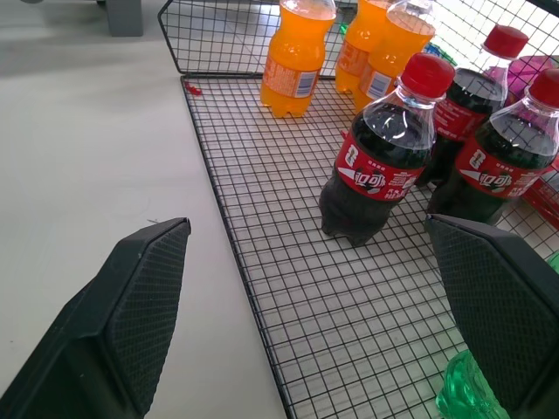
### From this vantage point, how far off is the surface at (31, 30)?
around 16.4 inches

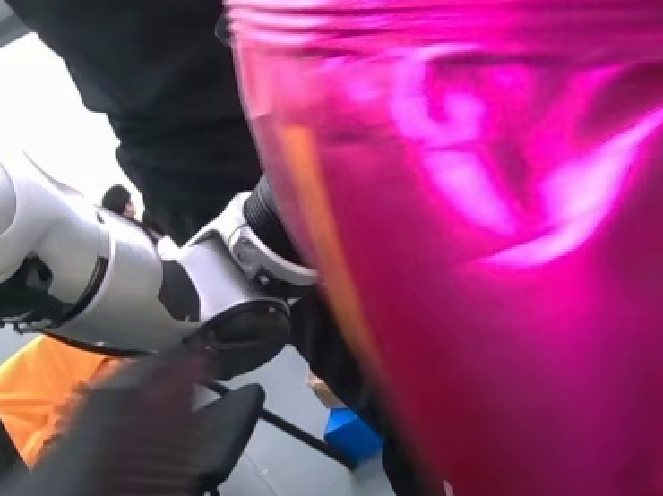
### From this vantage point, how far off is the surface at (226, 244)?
around 15.6 inches

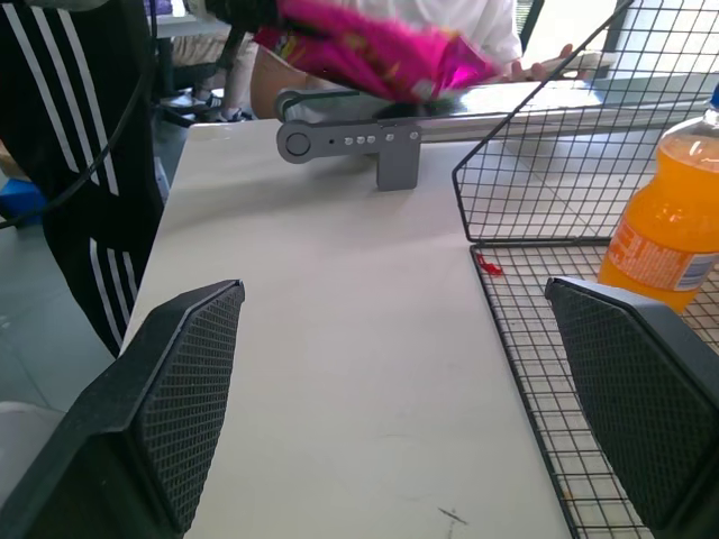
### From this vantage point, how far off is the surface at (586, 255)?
around 14.7 inches

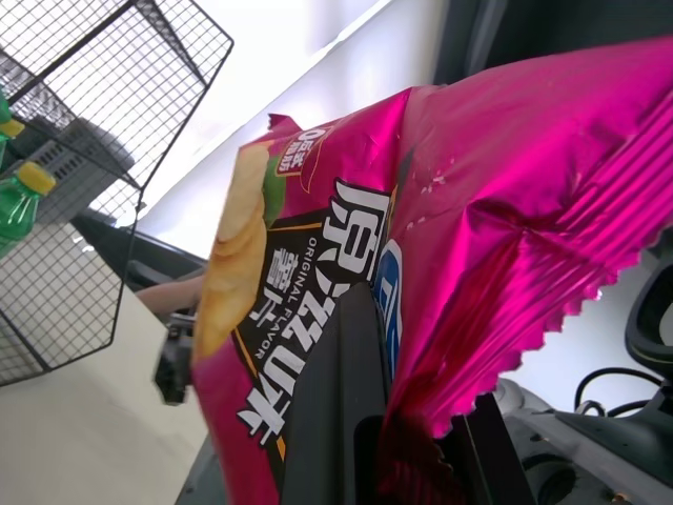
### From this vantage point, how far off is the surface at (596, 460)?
around 8.4 inches

